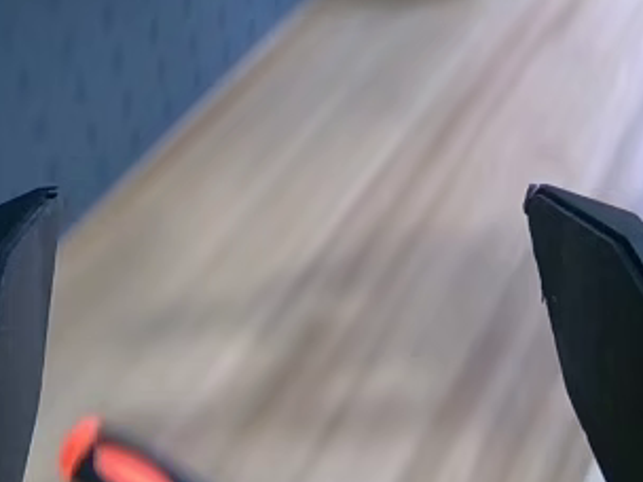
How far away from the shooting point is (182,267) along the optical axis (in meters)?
0.38

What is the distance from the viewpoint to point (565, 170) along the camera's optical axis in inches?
16.17

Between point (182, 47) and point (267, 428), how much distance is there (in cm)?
17.3

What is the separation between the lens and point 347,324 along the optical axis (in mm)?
364

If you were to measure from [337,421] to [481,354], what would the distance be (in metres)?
0.07

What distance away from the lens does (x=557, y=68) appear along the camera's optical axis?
45.3cm

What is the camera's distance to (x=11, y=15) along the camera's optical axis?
0.910 feet

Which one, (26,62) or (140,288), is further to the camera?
(140,288)

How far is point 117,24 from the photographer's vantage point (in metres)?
0.33

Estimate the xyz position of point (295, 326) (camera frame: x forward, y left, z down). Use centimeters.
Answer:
(36.4, 1.2, 3.7)

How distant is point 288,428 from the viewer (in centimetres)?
33.5

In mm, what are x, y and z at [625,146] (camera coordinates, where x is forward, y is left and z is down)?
(418, -148, -47)

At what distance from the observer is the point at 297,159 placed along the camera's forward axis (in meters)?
0.42

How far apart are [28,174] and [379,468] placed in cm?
17.8

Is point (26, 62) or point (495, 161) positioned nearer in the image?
point (26, 62)

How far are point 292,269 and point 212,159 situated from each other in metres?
0.08

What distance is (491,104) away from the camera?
0.44 m

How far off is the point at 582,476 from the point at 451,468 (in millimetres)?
47

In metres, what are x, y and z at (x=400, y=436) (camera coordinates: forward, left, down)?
(0.330, -0.030, 0.075)

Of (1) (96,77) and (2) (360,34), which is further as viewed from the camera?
(2) (360,34)
